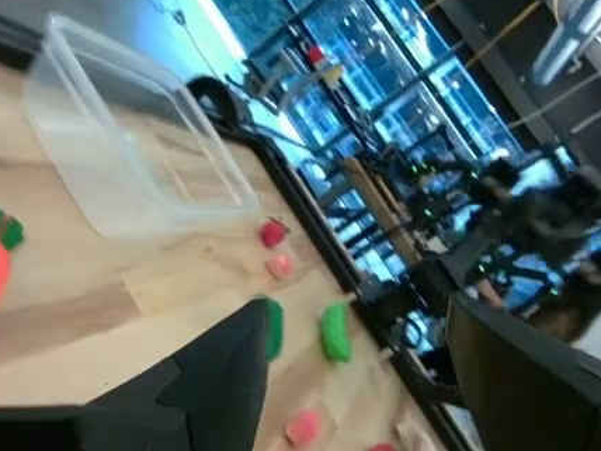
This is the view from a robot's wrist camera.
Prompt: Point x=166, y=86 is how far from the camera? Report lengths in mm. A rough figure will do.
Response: 453 millimetres

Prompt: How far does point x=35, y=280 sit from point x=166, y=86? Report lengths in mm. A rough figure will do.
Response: 253 millimetres

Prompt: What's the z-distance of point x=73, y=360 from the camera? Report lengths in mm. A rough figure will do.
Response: 253 millimetres

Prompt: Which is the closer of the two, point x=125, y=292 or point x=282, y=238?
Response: point x=125, y=292

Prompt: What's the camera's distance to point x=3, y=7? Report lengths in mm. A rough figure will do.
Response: 2055 millimetres

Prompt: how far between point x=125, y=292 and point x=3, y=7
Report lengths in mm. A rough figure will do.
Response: 2328 millimetres

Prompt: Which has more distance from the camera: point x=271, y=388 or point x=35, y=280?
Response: point x=271, y=388

